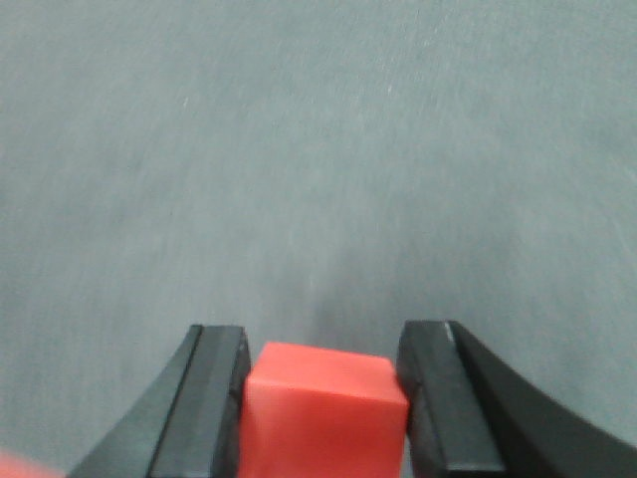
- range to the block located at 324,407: 97 mm
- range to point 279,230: 305 mm
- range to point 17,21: 379 mm
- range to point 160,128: 337 mm
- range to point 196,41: 371 mm
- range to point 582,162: 325 mm
